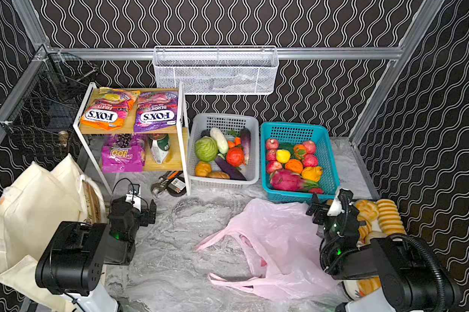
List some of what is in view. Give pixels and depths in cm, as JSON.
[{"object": "purple Fox's candy bag", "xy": [154, 109], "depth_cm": 79.6}, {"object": "orange Fox's candy bag", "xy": [108, 110], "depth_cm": 79.4}]
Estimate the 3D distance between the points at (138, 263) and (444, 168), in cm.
92.6
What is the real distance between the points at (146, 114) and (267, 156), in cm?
54.0
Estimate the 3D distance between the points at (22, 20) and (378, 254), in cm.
110.9
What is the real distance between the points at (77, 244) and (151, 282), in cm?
37.2
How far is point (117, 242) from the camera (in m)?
0.673
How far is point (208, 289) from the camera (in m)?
0.842
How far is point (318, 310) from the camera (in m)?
0.806
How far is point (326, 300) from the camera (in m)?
0.820
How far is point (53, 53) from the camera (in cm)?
92.4
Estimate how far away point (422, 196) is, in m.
0.863
